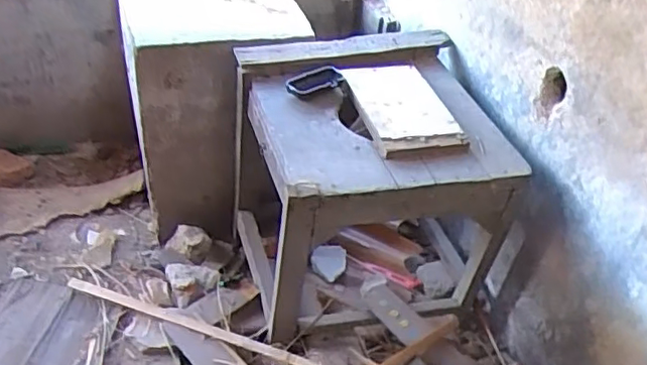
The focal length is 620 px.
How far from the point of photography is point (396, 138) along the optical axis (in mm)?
1035

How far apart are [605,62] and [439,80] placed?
342mm

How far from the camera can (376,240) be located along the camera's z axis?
4.691 ft

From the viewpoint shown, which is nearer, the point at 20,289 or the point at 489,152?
the point at 489,152

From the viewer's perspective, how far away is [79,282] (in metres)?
1.26

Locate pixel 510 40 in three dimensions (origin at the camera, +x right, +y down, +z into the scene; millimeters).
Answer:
(331, -251, 1097)

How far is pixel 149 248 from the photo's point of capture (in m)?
1.36

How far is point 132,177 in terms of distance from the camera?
56.94 inches

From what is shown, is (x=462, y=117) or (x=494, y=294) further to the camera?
(x=494, y=294)

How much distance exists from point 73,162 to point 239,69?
0.60 metres

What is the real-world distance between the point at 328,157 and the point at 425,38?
425 mm

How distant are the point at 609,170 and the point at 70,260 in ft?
3.49

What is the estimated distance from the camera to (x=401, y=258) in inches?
54.91

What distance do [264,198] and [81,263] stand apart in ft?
1.35

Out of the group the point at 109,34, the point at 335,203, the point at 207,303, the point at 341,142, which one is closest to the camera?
the point at 335,203

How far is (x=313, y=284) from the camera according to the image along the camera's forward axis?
134.5 cm

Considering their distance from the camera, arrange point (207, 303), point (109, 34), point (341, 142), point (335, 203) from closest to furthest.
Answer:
point (335, 203), point (341, 142), point (207, 303), point (109, 34)

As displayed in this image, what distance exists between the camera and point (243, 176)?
1314mm

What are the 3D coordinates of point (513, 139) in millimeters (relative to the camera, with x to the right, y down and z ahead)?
(338, -76, 1100)

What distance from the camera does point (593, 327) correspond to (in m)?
1.02

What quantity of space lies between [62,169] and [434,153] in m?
0.94

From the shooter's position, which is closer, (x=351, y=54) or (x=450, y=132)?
(x=450, y=132)

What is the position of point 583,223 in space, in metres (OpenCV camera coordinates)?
(0.418, 0.066, 0.998)
